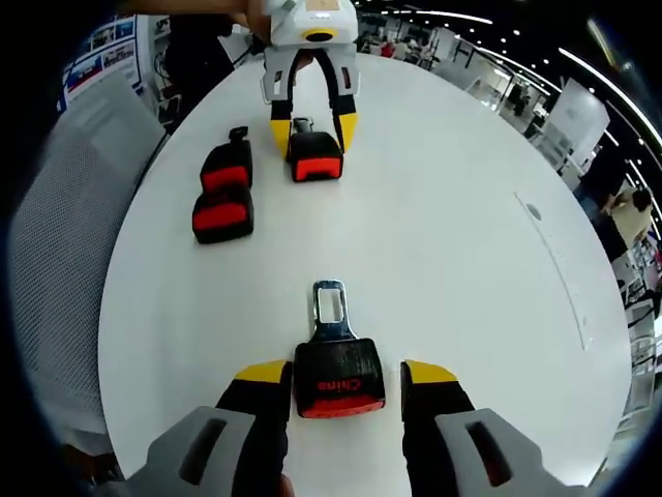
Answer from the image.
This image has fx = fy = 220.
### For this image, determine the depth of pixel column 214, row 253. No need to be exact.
7 in.

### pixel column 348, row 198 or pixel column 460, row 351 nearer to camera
Pixel column 460, row 351.

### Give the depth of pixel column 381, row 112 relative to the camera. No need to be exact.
14 in.

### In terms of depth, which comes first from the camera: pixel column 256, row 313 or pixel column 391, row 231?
Pixel column 256, row 313.

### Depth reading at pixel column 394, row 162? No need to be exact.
10 in.

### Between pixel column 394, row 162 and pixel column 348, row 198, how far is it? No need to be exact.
4 in.

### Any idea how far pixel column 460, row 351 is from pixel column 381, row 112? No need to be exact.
16 in.

